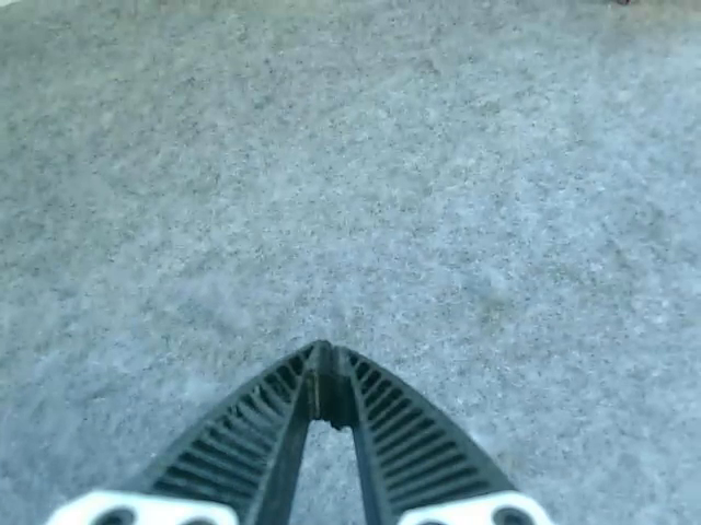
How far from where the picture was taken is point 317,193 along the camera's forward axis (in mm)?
220

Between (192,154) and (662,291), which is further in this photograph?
(192,154)

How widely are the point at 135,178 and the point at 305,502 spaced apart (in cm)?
16.8

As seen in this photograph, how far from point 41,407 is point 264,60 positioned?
0.199 m

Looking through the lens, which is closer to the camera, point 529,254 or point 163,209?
point 529,254

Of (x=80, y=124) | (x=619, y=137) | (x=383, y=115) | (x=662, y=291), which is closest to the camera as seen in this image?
(x=662, y=291)

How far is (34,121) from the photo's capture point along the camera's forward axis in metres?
0.271

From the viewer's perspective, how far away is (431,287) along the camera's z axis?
18.9 cm

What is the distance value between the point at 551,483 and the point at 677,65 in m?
0.201

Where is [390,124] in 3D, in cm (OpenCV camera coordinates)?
(1.3, -6.6, 23.6)

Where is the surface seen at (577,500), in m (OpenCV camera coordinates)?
(0.064, 0.071, 0.147)

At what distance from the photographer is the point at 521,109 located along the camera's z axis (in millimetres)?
230

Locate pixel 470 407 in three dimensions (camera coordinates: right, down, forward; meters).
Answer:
(0.036, 0.048, 0.165)

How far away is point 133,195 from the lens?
233mm

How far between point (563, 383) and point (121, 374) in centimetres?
15.9

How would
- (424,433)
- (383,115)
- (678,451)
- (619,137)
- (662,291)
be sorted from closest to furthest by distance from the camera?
(424,433), (678,451), (662,291), (619,137), (383,115)

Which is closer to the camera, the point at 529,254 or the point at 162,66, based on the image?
the point at 529,254

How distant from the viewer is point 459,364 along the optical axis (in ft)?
0.566

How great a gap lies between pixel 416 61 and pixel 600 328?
6.37 inches

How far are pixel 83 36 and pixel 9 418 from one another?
23.9cm

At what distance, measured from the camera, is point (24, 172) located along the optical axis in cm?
25.1

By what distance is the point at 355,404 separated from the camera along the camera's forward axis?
105 mm

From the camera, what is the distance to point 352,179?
8.72 inches
